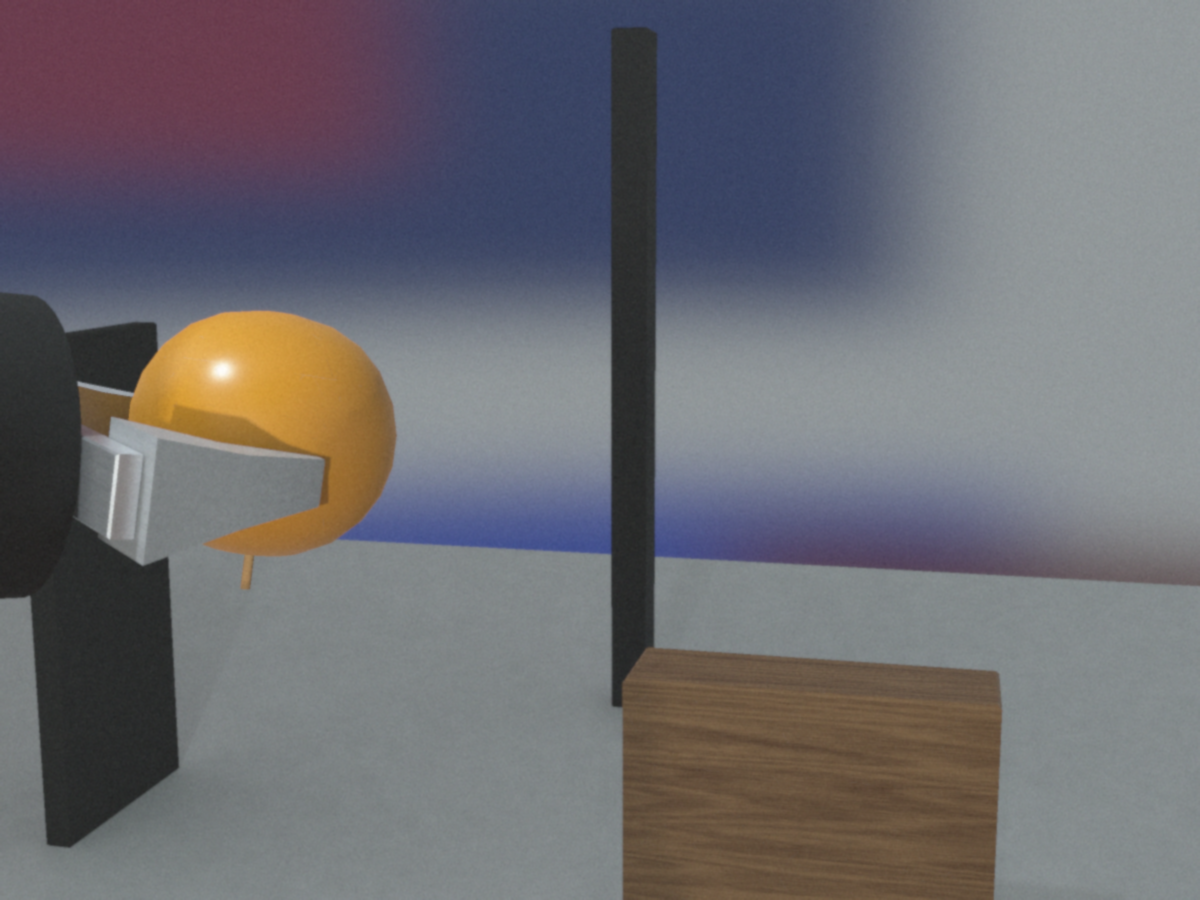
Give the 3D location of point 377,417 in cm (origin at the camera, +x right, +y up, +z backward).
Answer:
(-5.4, 0.8, -36.7)

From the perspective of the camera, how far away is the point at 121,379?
2634 mm

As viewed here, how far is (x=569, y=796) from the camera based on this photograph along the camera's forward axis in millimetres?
2753

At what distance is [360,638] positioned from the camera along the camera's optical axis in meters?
3.738

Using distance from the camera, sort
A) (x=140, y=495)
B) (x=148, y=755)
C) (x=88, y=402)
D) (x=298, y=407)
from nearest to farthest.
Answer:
1. (x=140, y=495)
2. (x=298, y=407)
3. (x=88, y=402)
4. (x=148, y=755)

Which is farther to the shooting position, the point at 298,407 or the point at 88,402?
the point at 88,402

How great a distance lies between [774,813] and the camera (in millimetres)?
1589

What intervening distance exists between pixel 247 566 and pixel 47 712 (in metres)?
2.311

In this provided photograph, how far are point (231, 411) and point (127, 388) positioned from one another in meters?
2.428

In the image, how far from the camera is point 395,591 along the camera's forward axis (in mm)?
4182

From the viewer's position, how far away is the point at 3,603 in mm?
4065

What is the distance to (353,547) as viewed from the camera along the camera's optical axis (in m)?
4.706

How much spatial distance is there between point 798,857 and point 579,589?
2623 mm

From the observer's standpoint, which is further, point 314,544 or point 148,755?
point 148,755

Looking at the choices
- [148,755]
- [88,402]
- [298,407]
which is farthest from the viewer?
[148,755]

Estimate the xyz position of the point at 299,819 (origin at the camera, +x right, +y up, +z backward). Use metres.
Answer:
(-0.530, -0.651, -2.653)

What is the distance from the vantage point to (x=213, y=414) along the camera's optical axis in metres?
0.347

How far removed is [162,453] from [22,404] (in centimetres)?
3.2

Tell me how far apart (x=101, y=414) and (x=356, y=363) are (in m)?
0.071

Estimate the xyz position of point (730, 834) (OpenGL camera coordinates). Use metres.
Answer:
(0.139, -0.410, -1.604)

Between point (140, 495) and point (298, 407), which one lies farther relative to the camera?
point (298, 407)

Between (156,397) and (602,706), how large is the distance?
9.647 feet

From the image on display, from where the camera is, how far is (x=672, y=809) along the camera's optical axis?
161.5cm
